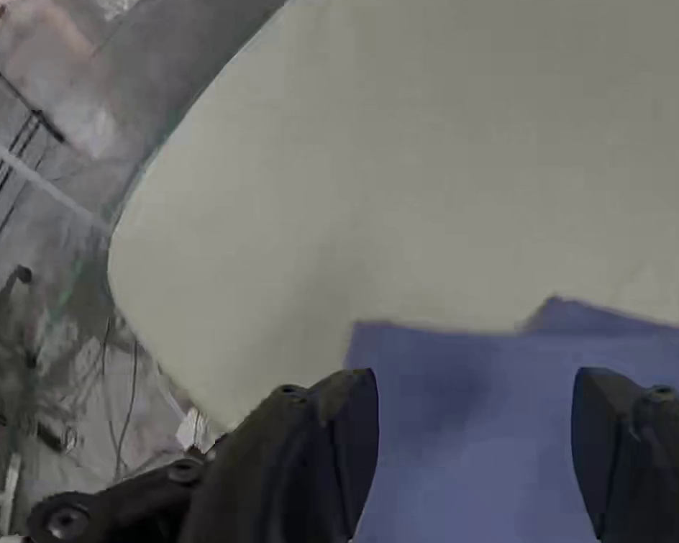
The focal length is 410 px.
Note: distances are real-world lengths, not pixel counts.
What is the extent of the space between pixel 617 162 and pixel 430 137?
14.7 cm

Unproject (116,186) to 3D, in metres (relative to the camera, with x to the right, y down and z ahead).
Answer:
(-0.936, -0.292, 1.556)

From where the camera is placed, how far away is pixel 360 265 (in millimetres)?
291

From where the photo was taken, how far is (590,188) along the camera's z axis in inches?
9.56

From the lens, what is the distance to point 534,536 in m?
0.19

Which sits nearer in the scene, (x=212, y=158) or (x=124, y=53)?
(x=212, y=158)

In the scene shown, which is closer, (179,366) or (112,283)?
(179,366)

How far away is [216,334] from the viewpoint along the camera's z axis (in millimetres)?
319

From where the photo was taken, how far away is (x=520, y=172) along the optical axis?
0.27 meters

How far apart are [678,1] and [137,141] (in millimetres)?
1833

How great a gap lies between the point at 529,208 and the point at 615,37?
20.4 centimetres

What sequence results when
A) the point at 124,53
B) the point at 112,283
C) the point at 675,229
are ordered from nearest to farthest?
the point at 675,229 < the point at 112,283 < the point at 124,53

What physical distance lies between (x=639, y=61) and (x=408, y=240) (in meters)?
0.26

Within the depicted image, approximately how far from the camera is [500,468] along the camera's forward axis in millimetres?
211

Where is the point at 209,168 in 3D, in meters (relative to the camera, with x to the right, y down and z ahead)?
(-0.127, -0.091, 0.378)

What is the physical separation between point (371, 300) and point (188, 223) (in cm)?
19.1

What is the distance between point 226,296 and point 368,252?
12.1 cm

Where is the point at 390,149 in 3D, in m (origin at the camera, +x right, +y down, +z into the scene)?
(0.038, -0.095, 0.311)

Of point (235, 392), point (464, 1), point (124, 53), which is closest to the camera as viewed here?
point (235, 392)

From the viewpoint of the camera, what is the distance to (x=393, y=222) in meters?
0.29

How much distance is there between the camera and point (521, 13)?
31.0 cm

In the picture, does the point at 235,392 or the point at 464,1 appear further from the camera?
the point at 464,1

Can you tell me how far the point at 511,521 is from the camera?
0.20m
